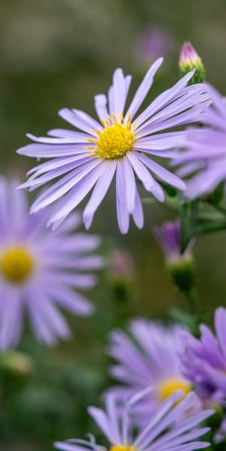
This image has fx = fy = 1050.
A ruler laid along the flower bud at (175, 255) would read about 0.6 inches.
In real life, the purple aster flower at (115, 149) is about 1.6 inches long.
Measured in 3D, the distance from the yellow disc floret at (113, 138) to the flower bud at (175, 255) is 1.6 inches.
